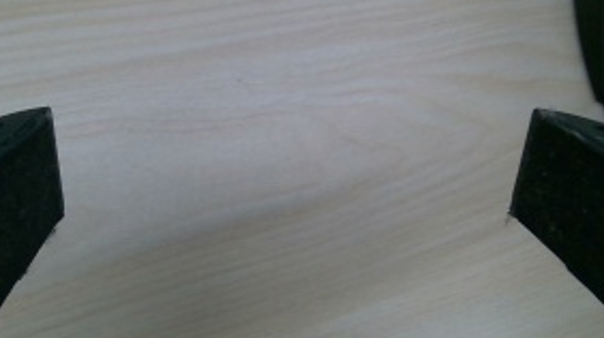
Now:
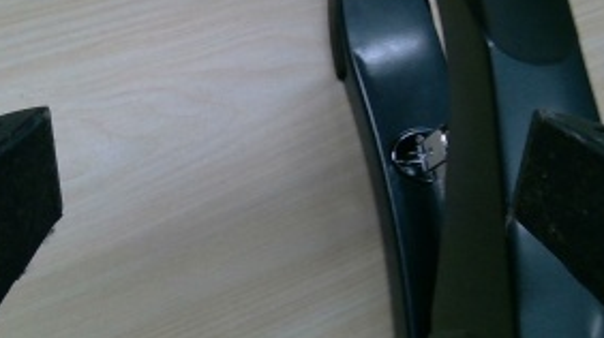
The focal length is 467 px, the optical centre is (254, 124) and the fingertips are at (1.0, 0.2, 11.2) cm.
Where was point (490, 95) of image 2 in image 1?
out of view
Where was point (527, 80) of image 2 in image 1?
out of view
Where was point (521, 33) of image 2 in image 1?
out of view
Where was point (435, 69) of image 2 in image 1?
out of view
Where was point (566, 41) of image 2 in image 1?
out of view
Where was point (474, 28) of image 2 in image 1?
out of view
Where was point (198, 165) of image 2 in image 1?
[449, 188]
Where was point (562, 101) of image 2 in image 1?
out of view
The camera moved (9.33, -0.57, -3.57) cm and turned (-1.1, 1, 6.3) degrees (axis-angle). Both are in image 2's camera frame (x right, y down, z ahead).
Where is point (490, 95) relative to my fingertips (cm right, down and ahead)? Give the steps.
In image 1: out of view, so can't triangulate
Estimated depth: about 12.0 cm
Right of the camera = (x - centre x) * depth / focal length = (490 - 254) * 12.0 / 467 = 6.1 cm
Down from the camera = (y - centre y) * depth / focal length = (95 - 124) * 12.0 / 467 = -0.7 cm
Offset = (right, down, depth) - fingertips = (6.1, -0.7, 12.0) - (1.0, 0.2, 11.2) = (5.1, -0.9, 0.8) cm
Would the fingertips close on that exact spot? no
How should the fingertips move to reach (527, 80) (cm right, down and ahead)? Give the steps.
In image 1: out of view, so can't triangulate
Estimated depth: about 12.0 cm
Right of the camera = (x - centre x) * depth / focal length = (527 - 254) * 12.0 / 467 = 7.0 cm
Down from the camera = (y - centre y) * depth / focal length = (80 - 124) * 12.0 / 467 = -1.1 cm
Offset = (right, down, depth) - fingertips = (7.0, -1.1, 12.0) - (1.0, 0.2, 11.2) = (6.0, -1.3, 0.8) cm
Would the fingertips close on that exact spot? no
